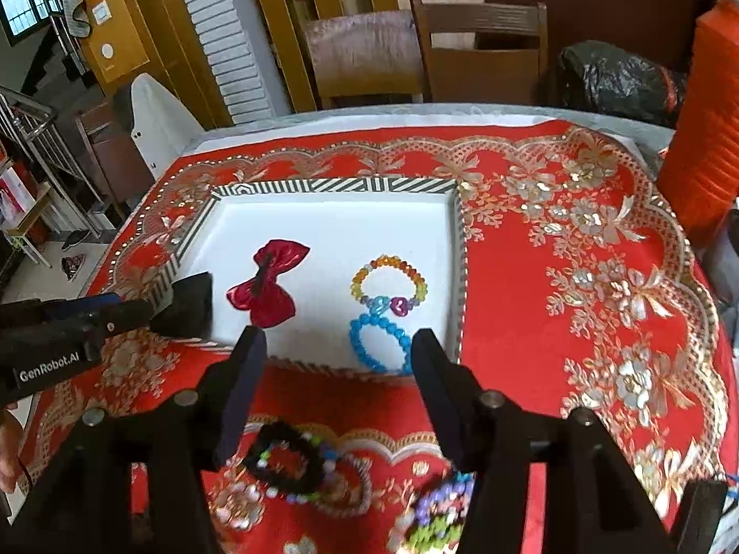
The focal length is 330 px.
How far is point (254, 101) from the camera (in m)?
1.134
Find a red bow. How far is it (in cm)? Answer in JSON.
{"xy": [258, 295], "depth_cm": 33.0}
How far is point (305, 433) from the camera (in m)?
0.232
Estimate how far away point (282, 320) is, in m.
0.317
